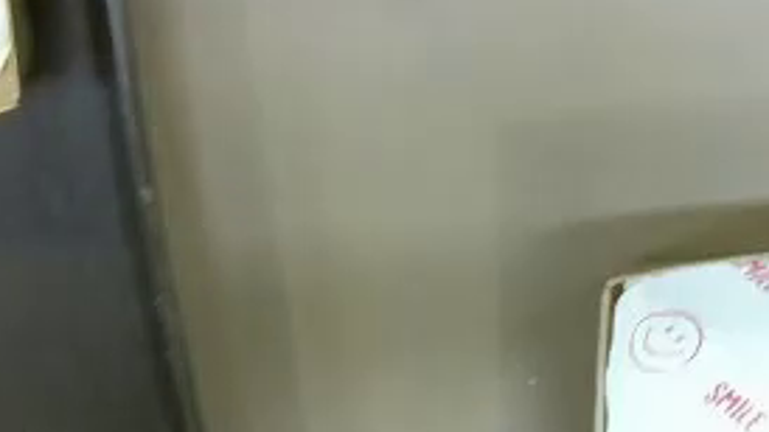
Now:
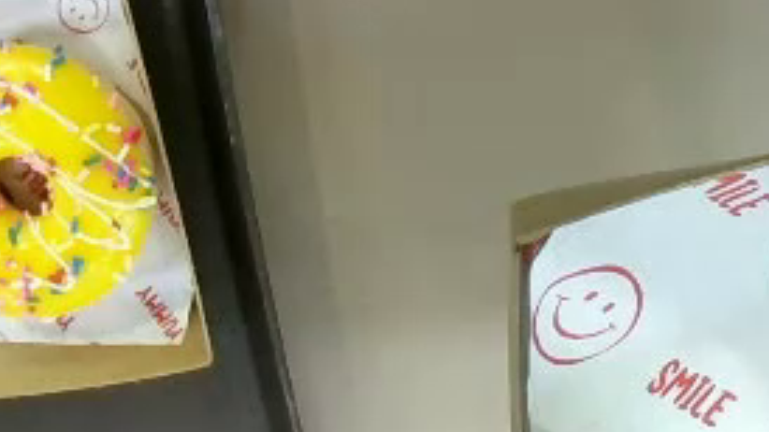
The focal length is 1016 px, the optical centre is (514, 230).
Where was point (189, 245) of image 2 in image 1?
out of view
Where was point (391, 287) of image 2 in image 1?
[330, 27]
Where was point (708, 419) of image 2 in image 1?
moved
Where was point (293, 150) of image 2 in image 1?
out of view
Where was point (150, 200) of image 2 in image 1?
out of view
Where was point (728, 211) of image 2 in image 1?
moved
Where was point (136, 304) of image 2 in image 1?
out of view
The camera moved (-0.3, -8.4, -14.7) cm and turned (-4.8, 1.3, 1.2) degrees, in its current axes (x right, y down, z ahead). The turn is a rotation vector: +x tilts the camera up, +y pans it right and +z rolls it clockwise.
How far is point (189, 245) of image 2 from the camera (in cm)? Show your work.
Same point in image 1: out of view, so can't triangulate
Depth by eye ≈ 34.7 cm
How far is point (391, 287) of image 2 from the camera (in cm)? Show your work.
Same point in image 1: (330, 27)
Lens distortion: small
Without the rotation = (330, 27) rotated by (4.8, -1.3, -1.2) degrees = (297, -60)
Disparity in y = -60 - 287 = -347 px
Pixels from centre = -60 - 230 = -290 px
Depth = (focal length · move down - pixels from centre · move ahead) / disparity = (1016 · (-8.4) - (-290) · (-14.7)) / (-347) = (-8534.4 - 4263) / (-347) = -12797.4 / (-347) = 36.9 cm
